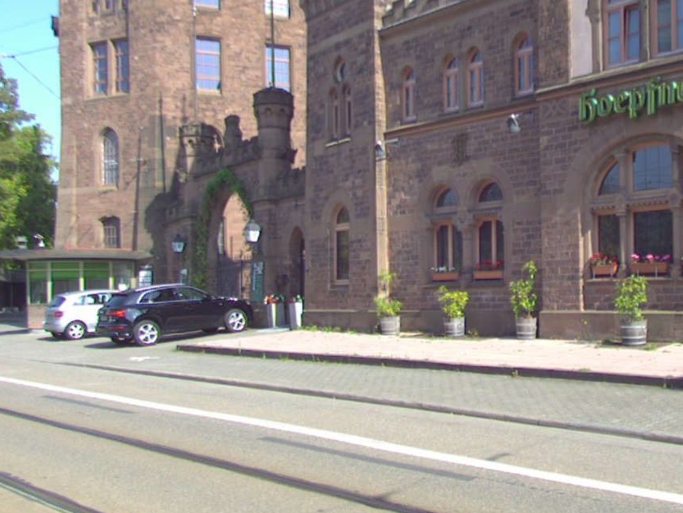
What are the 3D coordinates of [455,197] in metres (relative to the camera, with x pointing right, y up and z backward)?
(2.78, 1.40, -19.32)

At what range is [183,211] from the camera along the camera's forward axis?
1274 inches

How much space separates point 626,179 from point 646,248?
1.40m

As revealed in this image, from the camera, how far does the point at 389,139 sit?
2124 cm

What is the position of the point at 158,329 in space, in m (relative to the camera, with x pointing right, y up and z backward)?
(-5.13, -2.03, -24.02)

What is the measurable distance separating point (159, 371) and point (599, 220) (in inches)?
386

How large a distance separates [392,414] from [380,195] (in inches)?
443

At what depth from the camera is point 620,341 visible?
15.2 metres

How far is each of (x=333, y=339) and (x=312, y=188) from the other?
478 centimetres

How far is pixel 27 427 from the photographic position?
10.2 meters

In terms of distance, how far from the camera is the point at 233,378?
51.6 ft

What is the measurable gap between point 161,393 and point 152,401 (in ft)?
4.74

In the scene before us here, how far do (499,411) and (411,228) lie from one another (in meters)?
10.8

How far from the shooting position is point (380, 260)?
2110 centimetres

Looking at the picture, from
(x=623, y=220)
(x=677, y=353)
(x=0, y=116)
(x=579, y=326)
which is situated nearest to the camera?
(x=677, y=353)

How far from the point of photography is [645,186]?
15.2 metres

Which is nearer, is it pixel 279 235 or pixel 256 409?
pixel 256 409

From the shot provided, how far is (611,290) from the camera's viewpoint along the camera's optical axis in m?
15.5

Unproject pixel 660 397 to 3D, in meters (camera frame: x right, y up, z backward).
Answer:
(4.33, -1.86, -10.31)

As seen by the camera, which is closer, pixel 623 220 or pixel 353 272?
pixel 623 220

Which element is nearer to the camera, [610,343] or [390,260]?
[610,343]

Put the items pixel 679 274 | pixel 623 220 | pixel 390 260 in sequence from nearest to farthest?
pixel 679 274, pixel 623 220, pixel 390 260

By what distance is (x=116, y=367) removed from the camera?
1929 cm
